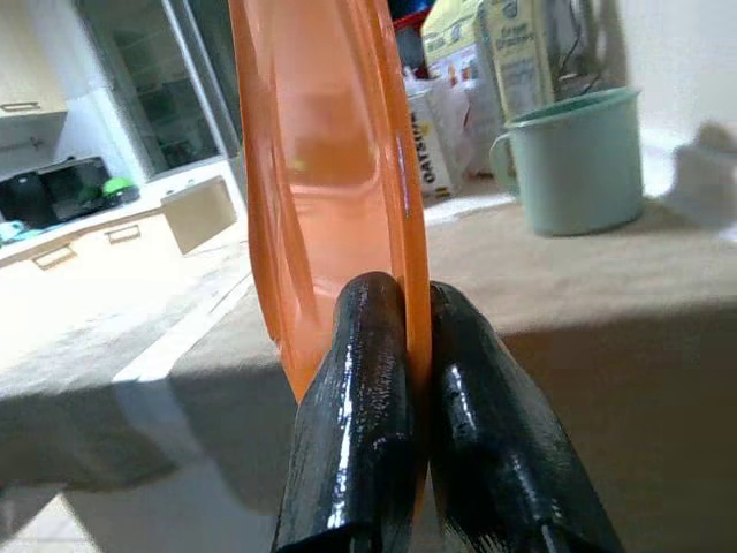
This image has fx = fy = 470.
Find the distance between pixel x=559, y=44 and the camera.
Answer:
56.5 centimeters
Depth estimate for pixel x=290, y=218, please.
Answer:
19.1 centimeters
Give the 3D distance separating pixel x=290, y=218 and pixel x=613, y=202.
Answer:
22.1 centimeters
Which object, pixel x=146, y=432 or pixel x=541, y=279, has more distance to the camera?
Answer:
Pixel x=146, y=432
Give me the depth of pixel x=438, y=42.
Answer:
54.6 centimeters
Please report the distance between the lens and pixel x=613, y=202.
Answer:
30.1 centimeters
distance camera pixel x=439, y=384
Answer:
6.4 centimeters
